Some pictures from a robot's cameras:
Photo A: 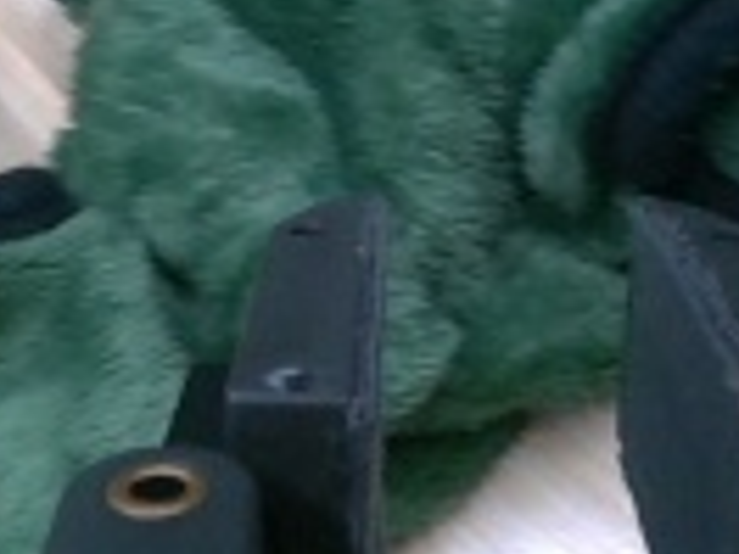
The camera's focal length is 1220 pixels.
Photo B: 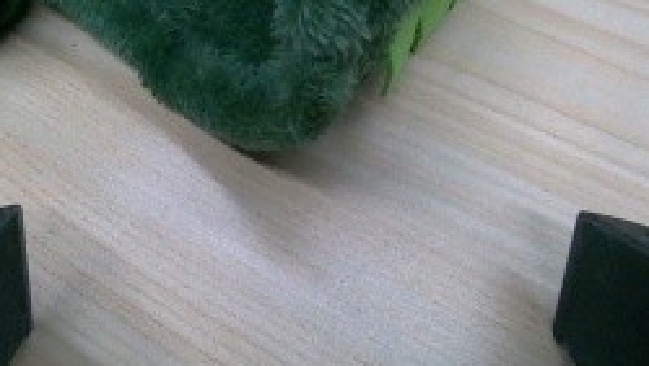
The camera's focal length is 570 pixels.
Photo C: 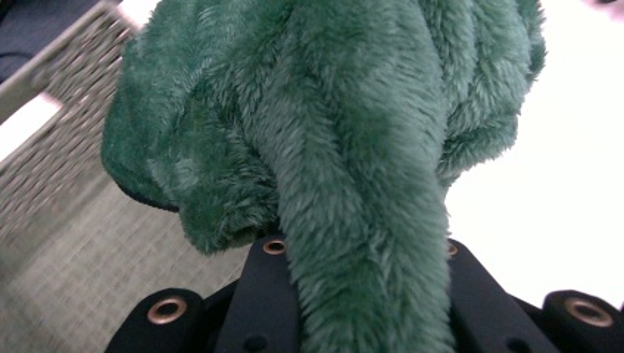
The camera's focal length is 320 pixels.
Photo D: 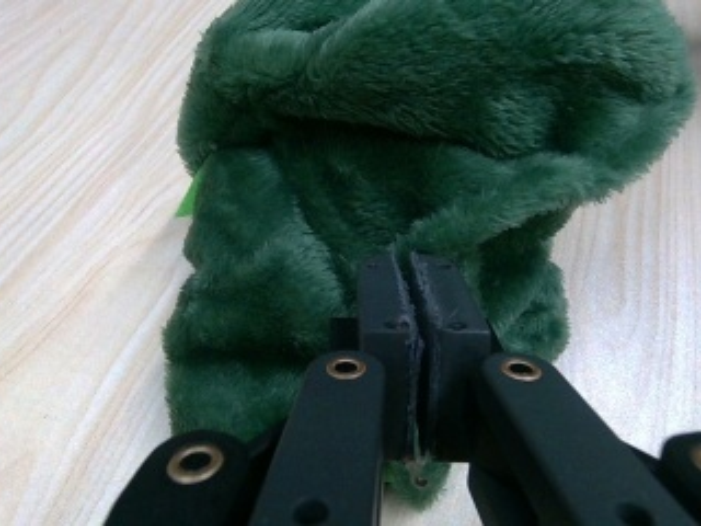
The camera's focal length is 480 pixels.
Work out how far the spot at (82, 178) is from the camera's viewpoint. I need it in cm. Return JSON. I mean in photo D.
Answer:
{"result_cm": 21.4}
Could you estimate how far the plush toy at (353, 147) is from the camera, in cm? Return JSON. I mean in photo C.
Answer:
{"result_cm": 7.0}
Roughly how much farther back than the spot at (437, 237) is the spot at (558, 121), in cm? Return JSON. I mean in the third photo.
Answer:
{"result_cm": 24.5}
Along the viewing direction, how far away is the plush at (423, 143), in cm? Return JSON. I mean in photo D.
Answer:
{"result_cm": 12.0}
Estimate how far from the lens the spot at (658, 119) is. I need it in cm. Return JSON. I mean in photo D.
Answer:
{"result_cm": 8.8}
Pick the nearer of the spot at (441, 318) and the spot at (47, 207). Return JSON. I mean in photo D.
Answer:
{"result": "spot at (441, 318)"}
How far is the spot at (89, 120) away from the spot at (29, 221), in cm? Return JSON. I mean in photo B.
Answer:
{"result_cm": 2.5}
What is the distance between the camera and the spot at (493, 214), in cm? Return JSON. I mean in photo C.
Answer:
{"result_cm": 29.4}
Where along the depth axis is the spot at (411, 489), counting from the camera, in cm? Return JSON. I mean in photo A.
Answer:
{"result_cm": 17.3}
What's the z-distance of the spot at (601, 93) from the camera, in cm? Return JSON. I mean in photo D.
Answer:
{"result_cm": 8.7}
